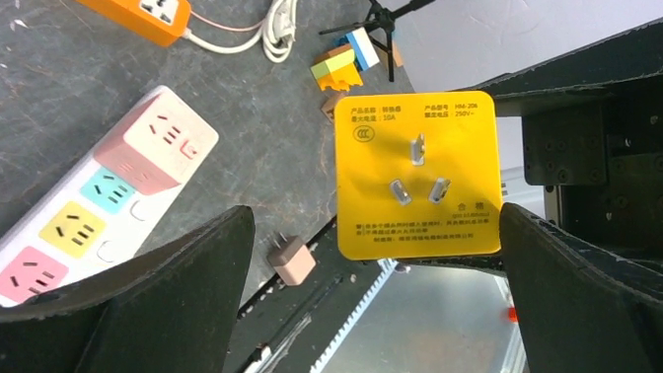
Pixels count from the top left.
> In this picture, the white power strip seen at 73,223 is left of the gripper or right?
Left
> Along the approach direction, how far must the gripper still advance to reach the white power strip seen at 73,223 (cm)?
8.9 cm
